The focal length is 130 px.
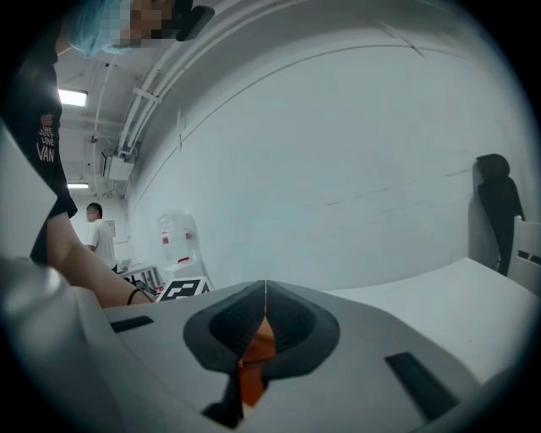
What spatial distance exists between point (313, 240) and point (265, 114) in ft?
2.759

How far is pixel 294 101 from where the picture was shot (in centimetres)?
63.2

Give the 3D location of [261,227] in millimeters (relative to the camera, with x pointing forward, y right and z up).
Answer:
(768, -51, -71)

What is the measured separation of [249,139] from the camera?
77.2 cm

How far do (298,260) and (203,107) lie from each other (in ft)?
5.428

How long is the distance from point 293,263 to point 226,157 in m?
0.847

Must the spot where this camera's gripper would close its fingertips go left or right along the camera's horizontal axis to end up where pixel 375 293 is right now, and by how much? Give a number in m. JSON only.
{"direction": "right", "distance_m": 0.331}

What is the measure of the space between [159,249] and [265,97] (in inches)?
87.38

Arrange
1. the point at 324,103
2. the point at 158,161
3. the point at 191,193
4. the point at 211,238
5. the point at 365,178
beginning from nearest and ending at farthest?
the point at 365,178
the point at 324,103
the point at 211,238
the point at 191,193
the point at 158,161

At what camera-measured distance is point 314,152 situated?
24.32 inches

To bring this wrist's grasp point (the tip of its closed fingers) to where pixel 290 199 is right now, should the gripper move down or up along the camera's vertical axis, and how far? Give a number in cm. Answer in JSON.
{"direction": "up", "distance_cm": 14.6}

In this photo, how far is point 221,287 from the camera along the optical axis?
37.75 inches

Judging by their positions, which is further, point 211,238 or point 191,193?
point 191,193

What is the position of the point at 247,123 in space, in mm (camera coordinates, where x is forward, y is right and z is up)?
(776, -159, 646)

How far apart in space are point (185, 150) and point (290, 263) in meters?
1.422

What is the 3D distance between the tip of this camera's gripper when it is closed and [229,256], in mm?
873

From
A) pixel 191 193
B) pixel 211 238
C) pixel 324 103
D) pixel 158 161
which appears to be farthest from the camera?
pixel 158 161

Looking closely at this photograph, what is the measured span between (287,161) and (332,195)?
1.010 ft

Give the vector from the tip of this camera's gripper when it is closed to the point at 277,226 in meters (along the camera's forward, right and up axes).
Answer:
(0.618, 0.051, -0.004)

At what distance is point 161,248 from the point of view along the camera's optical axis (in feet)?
4.745

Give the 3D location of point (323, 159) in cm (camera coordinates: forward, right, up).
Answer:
(60.1, 27.5, 29.3)

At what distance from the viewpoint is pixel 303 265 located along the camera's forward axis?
67.3 cm

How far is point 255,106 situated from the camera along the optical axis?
0.742m

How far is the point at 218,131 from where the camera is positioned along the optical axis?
0.889 meters

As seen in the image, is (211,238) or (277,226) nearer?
(277,226)

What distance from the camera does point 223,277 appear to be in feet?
3.076

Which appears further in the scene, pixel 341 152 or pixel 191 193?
pixel 191 193
